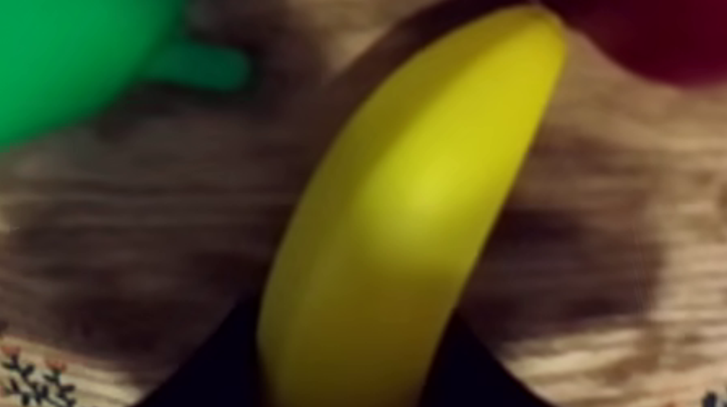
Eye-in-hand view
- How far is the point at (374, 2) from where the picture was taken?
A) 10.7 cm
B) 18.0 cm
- A
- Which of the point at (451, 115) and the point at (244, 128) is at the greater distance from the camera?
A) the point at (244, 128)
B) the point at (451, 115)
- A
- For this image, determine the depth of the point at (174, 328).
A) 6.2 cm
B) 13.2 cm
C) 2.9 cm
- B
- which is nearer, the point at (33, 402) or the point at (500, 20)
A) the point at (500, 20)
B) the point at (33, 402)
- A
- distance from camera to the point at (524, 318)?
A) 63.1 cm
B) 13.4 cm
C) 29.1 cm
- B
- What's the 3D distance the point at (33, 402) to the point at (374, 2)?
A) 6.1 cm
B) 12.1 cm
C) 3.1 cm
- B
